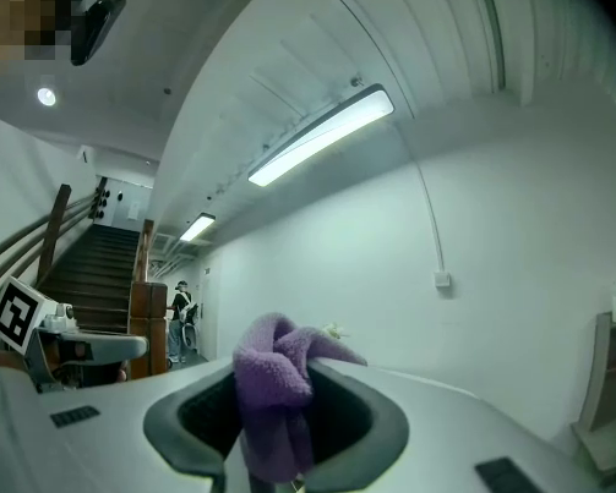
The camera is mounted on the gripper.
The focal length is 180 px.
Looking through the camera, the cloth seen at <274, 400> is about 0.06 meters away.
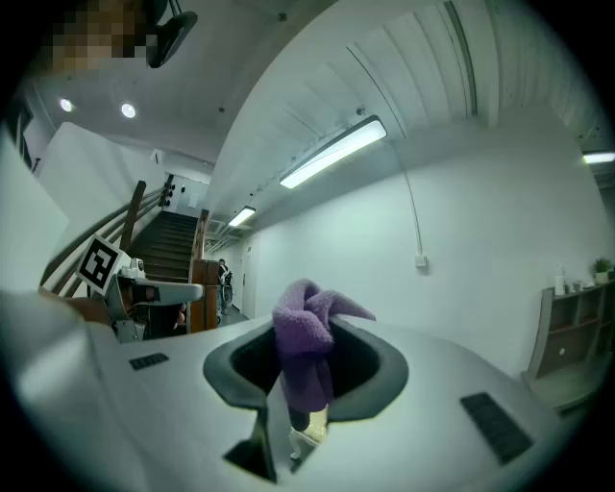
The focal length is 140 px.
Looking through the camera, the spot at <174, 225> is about 3.50 meters away.
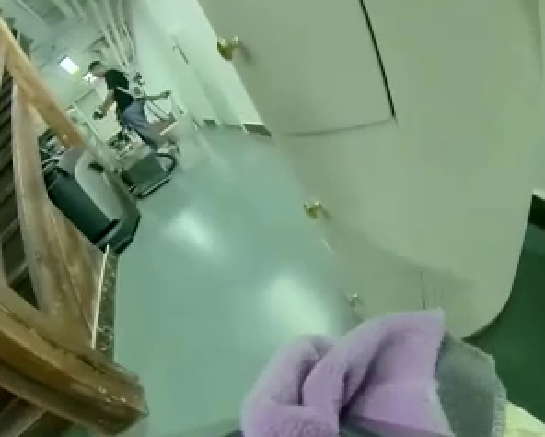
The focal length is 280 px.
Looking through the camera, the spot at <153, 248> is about 1.57 meters away.
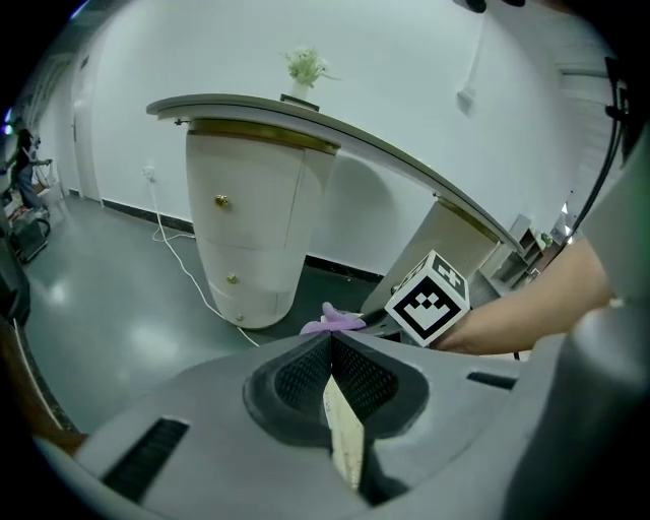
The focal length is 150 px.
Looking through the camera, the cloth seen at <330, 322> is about 0.26 meters away.
